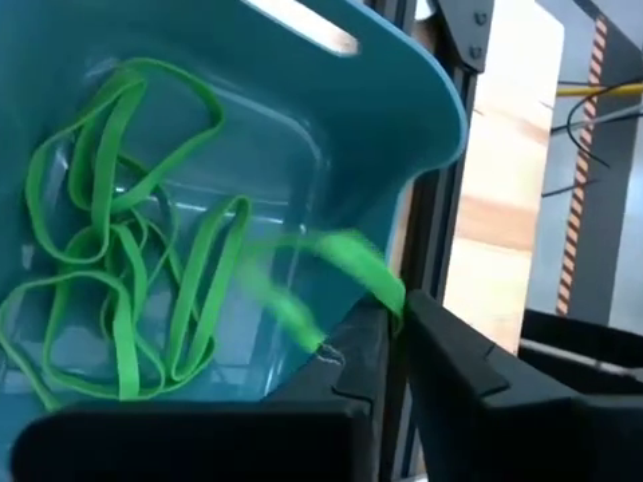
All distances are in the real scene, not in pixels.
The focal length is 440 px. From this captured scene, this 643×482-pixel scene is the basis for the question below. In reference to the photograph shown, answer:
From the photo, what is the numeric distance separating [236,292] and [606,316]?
240.8 centimetres

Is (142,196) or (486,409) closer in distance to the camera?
(486,409)

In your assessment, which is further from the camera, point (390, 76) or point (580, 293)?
point (580, 293)

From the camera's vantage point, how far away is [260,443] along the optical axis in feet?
0.115

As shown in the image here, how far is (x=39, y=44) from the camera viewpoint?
12.7 cm

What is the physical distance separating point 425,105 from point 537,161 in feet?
0.656

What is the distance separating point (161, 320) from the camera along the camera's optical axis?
188 millimetres

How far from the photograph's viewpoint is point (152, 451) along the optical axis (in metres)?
0.036

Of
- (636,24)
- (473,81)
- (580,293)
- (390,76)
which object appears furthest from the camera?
(636,24)

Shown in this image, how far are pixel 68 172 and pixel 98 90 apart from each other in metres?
0.033

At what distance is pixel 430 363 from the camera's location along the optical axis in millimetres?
79

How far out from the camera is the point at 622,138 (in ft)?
6.704

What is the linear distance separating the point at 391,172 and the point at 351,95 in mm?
37

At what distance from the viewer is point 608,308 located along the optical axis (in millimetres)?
2074

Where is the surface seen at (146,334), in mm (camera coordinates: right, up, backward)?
(-71, -38, -185)

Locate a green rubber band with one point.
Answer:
(362, 261)

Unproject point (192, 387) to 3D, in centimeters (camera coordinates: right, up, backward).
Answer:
(-5.6, -6.4, -19.6)

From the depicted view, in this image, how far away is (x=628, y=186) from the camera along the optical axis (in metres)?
2.117

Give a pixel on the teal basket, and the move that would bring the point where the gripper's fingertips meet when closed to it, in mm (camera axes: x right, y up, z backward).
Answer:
(377, 67), offset (1, 84, -55)
